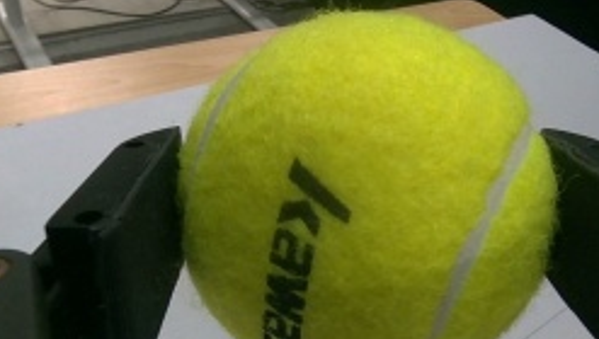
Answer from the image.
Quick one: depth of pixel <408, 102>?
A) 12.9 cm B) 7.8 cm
B
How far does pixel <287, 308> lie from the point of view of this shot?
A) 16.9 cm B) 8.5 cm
B
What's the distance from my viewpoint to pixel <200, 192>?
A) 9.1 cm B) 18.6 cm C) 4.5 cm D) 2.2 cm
A
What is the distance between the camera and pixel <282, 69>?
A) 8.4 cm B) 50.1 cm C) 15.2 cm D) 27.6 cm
A
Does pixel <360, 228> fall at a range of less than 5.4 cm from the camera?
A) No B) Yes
A
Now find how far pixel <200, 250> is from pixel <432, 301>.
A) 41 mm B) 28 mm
A
